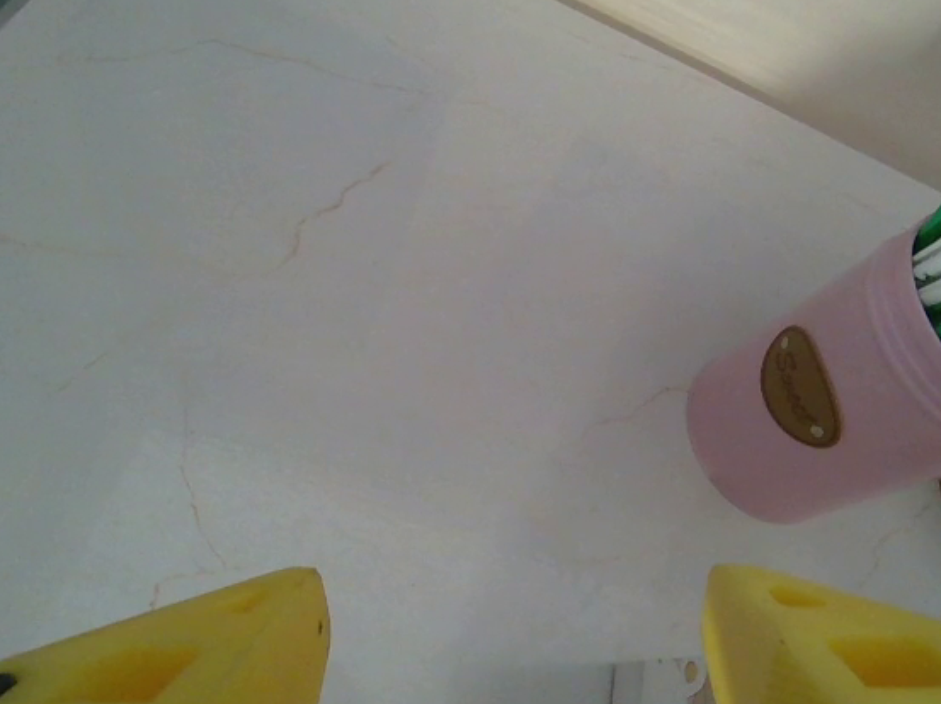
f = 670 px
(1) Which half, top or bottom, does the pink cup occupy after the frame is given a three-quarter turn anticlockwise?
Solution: bottom
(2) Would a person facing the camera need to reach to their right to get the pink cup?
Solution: no
